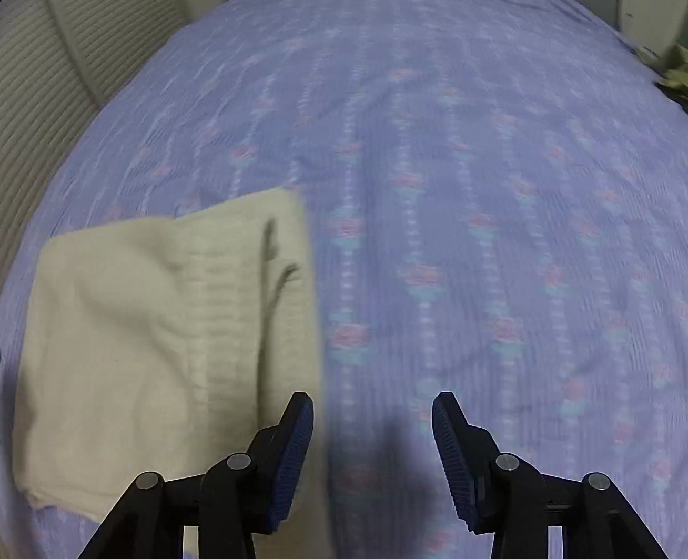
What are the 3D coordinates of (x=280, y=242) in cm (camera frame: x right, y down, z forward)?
(-4.1, -2.4, 20.6)

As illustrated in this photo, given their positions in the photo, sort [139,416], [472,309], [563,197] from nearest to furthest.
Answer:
[139,416] < [472,309] < [563,197]

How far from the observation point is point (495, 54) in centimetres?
37.0

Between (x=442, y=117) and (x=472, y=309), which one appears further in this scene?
(x=442, y=117)

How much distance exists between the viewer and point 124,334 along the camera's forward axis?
17.1 cm

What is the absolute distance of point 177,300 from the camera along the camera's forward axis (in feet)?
0.574

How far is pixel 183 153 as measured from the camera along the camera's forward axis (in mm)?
310

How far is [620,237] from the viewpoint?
212 millimetres

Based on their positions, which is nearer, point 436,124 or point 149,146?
point 436,124

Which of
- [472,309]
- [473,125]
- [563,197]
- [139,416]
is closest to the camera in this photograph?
[139,416]

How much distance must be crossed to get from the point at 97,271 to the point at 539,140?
1.363 ft

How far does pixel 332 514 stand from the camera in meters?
0.149

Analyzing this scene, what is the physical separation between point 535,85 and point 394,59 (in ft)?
0.636

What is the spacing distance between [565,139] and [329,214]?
0.275 metres

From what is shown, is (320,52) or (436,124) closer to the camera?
(436,124)

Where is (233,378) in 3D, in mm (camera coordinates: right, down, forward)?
(-59, 51, 158)

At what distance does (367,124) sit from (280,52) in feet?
0.848

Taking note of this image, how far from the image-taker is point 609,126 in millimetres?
292

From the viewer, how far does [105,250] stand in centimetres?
19.7

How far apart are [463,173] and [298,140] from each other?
0.511 ft

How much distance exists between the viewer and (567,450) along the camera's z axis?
144 millimetres

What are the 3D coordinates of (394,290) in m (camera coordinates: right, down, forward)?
(0.033, 0.007, 0.209)

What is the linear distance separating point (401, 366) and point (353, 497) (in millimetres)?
84
